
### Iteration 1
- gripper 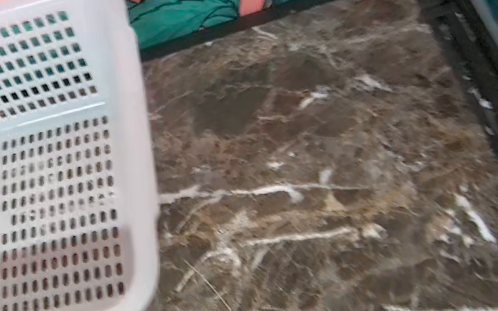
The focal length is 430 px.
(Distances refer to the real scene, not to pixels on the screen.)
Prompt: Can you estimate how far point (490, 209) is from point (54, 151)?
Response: 14.5 in

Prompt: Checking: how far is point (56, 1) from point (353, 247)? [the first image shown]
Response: 11.7 in


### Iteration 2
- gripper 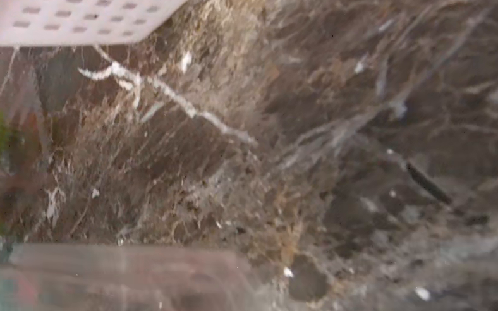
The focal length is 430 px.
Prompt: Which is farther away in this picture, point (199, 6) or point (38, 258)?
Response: Point (38, 258)

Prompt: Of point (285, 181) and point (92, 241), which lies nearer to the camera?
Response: Point (285, 181)

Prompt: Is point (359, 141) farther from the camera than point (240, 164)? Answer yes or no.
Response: No

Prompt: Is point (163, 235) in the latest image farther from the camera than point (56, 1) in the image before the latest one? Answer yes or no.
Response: No

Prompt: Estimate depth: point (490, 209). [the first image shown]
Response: 14.3 in

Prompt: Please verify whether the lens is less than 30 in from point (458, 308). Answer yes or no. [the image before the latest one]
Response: Yes

